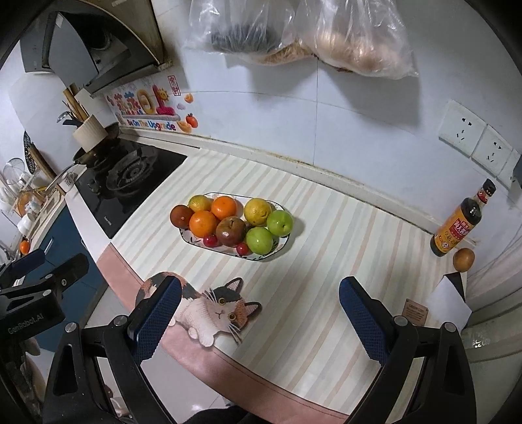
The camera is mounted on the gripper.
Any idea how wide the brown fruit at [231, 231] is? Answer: 2.6 inches
